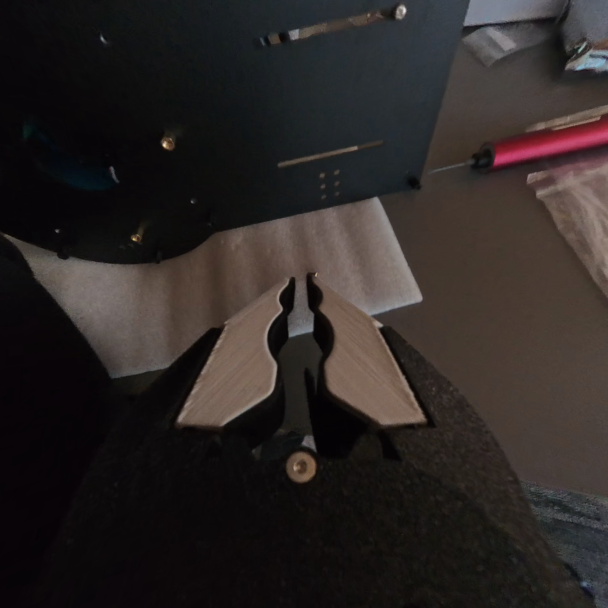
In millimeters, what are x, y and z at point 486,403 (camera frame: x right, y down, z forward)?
(98, 54, 137)

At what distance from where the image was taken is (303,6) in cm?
10.8

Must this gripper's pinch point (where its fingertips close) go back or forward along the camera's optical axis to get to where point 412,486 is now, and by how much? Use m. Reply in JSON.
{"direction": "back", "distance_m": 0.104}

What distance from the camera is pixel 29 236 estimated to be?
0.542 feet

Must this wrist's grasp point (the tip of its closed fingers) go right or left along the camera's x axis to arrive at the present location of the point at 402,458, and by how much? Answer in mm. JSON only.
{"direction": "right", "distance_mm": 23}

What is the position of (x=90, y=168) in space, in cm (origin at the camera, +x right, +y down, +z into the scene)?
(-12.0, -7.6, 14.4)

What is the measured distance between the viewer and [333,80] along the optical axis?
0.130m

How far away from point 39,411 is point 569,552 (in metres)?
1.499

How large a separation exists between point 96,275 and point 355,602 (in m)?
0.234

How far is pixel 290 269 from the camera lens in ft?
0.589

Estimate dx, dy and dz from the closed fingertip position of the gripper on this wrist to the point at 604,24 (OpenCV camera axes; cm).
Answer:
(22.6, -19.4, 3.9)

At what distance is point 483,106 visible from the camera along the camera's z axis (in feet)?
0.674

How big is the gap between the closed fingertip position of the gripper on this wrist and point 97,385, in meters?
0.139

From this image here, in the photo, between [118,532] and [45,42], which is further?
[45,42]

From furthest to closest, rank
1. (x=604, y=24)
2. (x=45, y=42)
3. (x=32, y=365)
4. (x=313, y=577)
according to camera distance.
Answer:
(x=604, y=24) > (x=32, y=365) > (x=45, y=42) > (x=313, y=577)

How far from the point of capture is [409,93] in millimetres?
140

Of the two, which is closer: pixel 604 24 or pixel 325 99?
pixel 325 99

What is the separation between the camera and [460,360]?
0.146m

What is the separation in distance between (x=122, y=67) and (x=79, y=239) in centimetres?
11.3

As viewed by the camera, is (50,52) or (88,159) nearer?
(50,52)

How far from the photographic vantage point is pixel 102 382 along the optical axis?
15.9cm

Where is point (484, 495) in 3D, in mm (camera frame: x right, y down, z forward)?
(36, 38, 51)

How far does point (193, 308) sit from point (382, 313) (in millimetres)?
128

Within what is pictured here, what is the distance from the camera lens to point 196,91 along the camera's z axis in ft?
0.403

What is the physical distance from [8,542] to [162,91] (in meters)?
0.204

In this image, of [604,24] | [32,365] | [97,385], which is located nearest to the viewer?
[32,365]

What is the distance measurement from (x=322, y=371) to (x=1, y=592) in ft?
0.492
